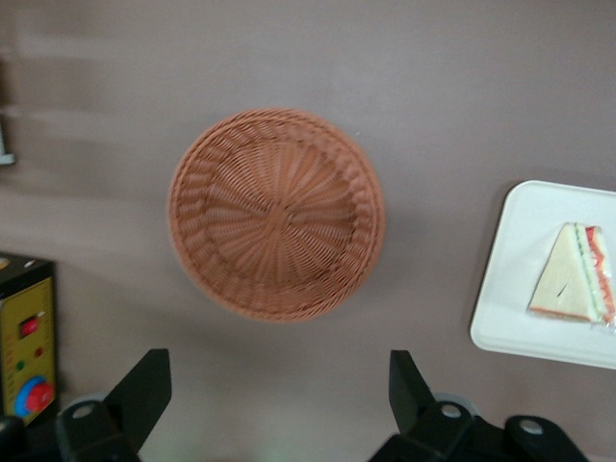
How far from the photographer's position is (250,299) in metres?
0.550

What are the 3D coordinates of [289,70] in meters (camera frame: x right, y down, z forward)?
(-0.029, -0.224, 0.505)

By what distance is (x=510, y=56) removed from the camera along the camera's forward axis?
485mm

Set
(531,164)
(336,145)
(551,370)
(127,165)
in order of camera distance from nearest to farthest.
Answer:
(336,145) < (531,164) < (127,165) < (551,370)

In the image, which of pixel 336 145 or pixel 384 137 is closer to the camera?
pixel 336 145

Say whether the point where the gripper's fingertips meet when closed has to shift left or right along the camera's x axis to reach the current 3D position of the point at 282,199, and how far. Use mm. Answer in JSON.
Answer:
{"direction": "left", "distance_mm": 28}

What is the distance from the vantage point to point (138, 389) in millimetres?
120

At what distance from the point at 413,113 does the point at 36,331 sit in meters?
0.648

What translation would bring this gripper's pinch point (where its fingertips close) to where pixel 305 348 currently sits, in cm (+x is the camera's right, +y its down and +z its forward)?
(0.4, 13.2, 44.5)

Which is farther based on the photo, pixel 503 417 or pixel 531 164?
pixel 503 417

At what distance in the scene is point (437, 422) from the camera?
0.325ft

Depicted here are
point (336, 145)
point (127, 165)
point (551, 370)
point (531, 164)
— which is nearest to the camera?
point (336, 145)

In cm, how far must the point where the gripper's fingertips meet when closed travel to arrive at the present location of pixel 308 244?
38.5

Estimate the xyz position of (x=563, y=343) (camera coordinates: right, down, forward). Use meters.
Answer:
(0.392, 0.166, 0.575)

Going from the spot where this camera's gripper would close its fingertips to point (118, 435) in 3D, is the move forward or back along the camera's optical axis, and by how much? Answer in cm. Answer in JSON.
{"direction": "back", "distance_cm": 7.5}

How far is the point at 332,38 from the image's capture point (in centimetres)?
49.3

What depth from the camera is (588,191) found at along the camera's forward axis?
1.692 ft

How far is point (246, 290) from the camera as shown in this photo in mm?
559

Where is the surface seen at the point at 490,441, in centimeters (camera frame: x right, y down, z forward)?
(4.8, 5.5, 9.9)

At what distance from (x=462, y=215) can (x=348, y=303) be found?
0.704ft

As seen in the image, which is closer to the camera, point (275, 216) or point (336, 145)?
point (336, 145)

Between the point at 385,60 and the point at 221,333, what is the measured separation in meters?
0.478

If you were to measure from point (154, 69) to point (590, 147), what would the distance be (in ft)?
2.000

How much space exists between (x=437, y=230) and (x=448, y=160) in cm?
10.2

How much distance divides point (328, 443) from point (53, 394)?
471 millimetres

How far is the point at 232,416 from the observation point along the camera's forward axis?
64.9 cm

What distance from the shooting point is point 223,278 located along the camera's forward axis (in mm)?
554
